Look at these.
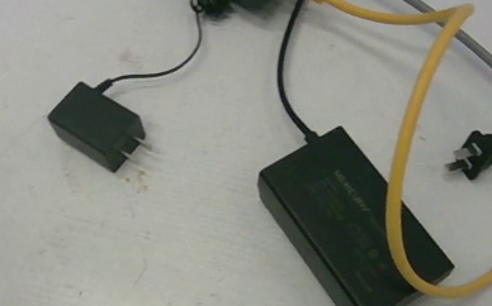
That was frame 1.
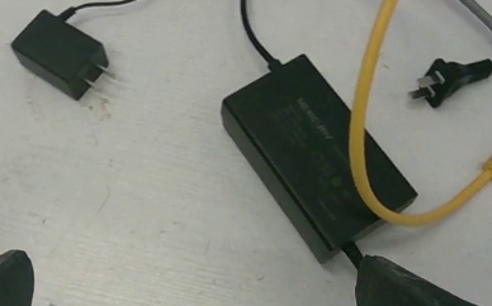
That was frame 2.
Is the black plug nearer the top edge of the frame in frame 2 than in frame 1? yes
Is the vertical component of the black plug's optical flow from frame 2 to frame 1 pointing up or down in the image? down
